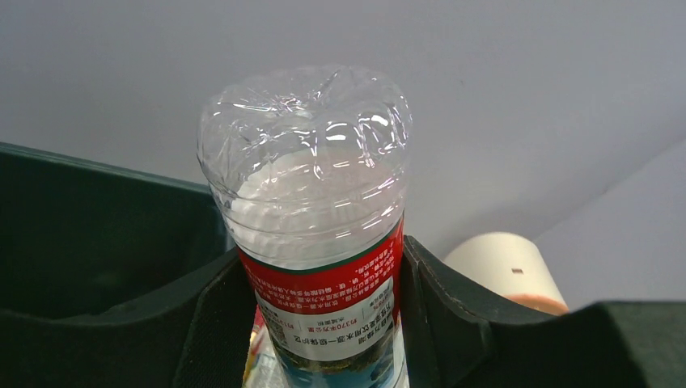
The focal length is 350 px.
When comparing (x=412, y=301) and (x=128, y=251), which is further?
(x=128, y=251)

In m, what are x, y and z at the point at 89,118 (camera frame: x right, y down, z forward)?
(-0.325, -0.101, 0.439)

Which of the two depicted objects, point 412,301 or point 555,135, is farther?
point 555,135

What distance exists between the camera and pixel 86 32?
0.367m

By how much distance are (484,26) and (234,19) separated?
1.025 ft

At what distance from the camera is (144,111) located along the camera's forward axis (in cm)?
44.8

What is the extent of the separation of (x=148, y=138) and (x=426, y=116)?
0.407 metres

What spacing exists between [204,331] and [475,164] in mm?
654

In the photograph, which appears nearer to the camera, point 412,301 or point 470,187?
point 412,301

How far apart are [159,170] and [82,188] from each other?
0.214 meters

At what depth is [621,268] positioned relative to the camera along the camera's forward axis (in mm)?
825

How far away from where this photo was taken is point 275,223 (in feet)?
0.331

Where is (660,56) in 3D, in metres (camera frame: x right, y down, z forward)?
(0.505, -0.227, 0.558)

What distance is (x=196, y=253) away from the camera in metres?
0.386

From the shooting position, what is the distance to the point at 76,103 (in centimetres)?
42.0

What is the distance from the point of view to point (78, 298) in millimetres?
432

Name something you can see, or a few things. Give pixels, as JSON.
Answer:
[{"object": "bottle", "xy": [311, 202]}]

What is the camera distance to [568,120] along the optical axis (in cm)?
63.0
